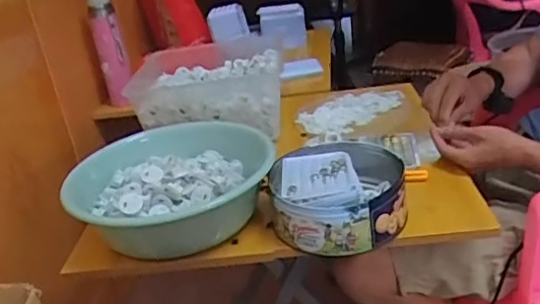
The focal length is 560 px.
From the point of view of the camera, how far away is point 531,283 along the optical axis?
0.837 m

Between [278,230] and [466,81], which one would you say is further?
[466,81]

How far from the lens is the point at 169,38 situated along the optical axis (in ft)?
4.744

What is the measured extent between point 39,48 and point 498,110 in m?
0.884

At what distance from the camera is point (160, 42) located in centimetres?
152.5

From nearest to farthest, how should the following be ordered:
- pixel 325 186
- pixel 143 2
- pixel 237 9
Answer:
1. pixel 325 186
2. pixel 237 9
3. pixel 143 2

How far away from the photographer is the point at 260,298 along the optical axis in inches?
51.99

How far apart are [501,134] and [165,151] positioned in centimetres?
50.1

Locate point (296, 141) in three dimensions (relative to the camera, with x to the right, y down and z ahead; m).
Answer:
(0.047, -0.019, 1.007)

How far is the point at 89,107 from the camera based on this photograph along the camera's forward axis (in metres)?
1.314

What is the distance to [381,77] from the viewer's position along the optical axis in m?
1.483

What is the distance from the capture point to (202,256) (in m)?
0.748

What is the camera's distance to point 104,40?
3.912 feet

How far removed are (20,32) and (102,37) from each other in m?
0.176

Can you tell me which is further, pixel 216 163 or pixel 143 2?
pixel 143 2

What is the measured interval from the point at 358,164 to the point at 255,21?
21.50 inches

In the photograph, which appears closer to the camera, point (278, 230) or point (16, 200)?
point (278, 230)

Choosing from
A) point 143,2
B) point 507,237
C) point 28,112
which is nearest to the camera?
point 507,237

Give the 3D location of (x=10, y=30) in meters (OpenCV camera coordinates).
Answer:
(-0.488, -0.229, 1.044)

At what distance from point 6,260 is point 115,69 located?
0.461 meters

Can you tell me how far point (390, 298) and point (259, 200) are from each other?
0.811 feet

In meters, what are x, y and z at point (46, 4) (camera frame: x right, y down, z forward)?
(-0.458, -0.302, 1.140)

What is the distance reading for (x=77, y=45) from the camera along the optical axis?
122.6 centimetres
